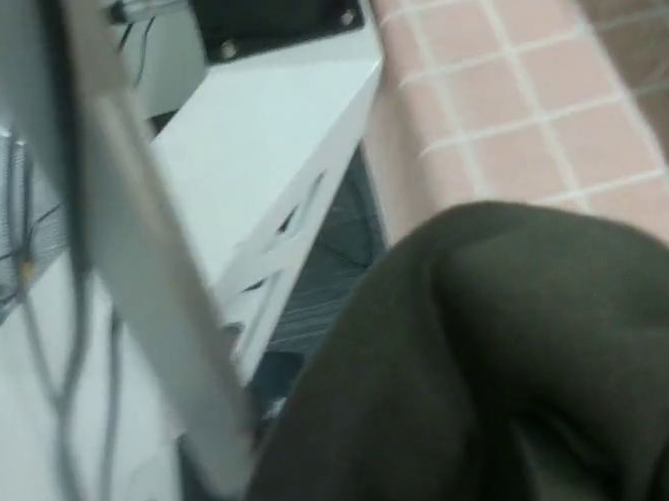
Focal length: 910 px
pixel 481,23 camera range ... 51.6 cm
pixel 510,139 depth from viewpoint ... 46.8 cm
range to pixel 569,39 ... 50.0 cm
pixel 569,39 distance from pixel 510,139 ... 7.5 cm
